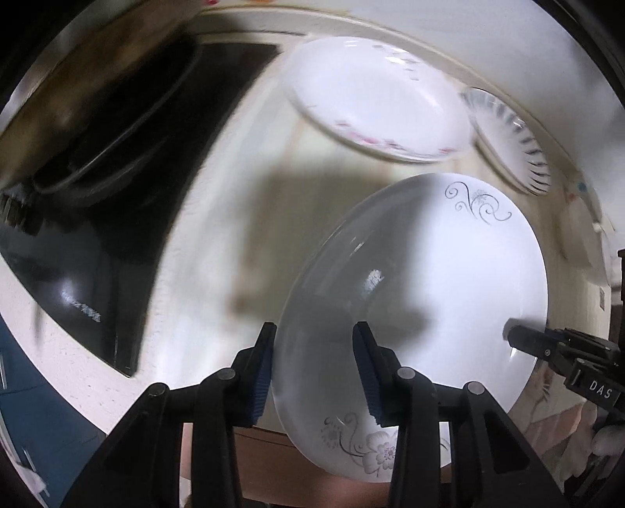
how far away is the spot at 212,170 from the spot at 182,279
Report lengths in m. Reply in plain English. The 3D distance between the spot at 182,279 and the spot at 212,170 comes to 0.097 meters.
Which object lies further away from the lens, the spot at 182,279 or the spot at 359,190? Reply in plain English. Comparing the spot at 182,279 with the spot at 359,190, the object at greater depth is the spot at 359,190.
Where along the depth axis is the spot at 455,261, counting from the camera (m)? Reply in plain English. From where the picture was taken, the spot at 455,261 is about 0.158 meters away.
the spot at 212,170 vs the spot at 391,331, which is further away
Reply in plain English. Between the spot at 212,170 and the spot at 391,331, the more distant from the lens is the spot at 212,170.
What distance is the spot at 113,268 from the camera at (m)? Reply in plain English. The z-distance from the camera to the spot at 113,268 is 0.154 meters.
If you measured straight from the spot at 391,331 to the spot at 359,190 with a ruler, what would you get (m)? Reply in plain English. The spot at 359,190 lies at a distance from the spot at 391,331 of about 0.119 meters.
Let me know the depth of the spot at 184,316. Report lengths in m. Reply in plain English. The spot at 184,316 sits 0.162 meters from the camera.
